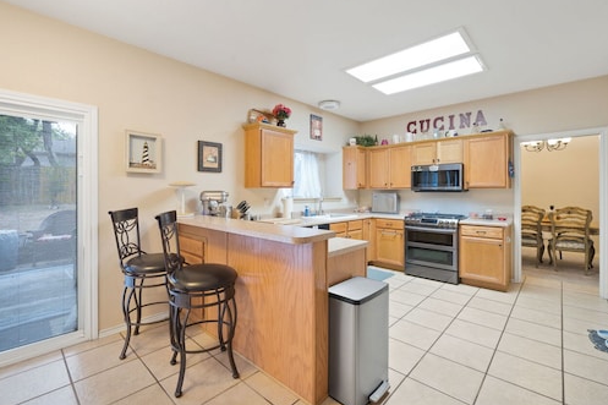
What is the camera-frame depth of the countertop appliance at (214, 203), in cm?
332.2
